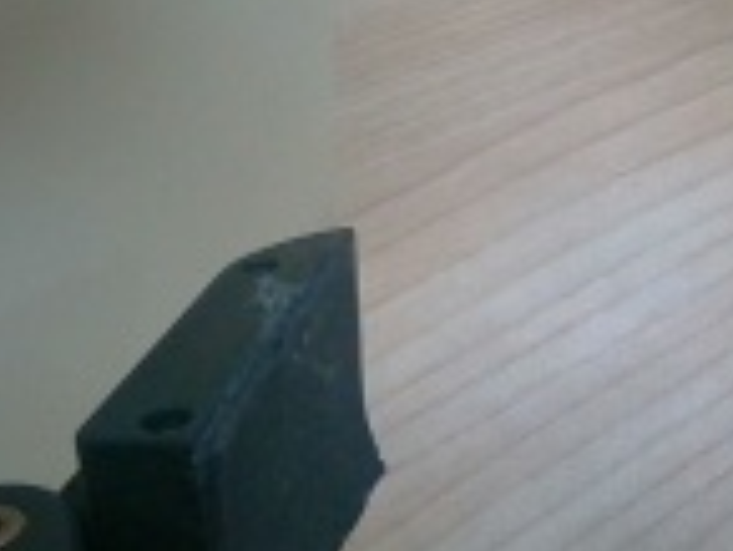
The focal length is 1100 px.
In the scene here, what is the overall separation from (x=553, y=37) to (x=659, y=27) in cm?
2.1

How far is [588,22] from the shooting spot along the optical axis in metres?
0.20

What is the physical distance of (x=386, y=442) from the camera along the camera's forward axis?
5.90 inches

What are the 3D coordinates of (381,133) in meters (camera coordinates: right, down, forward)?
(0.003, -0.024, 0.187)

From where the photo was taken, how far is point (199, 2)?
112 mm

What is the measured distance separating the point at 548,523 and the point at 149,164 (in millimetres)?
67

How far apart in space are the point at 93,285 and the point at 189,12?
30 millimetres

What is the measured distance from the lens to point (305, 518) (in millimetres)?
90

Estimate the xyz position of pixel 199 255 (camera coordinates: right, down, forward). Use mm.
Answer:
(-17, -2, 123)

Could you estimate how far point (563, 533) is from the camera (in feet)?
0.46

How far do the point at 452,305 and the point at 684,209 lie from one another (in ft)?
0.14

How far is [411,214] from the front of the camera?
175 mm

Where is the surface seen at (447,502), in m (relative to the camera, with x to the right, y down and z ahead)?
(0.011, 0.030, 0.144)

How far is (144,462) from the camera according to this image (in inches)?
2.84

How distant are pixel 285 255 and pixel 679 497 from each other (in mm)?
72

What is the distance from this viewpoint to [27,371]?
11.7 cm

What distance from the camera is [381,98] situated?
0.19 m

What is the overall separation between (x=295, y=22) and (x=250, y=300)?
0.05m
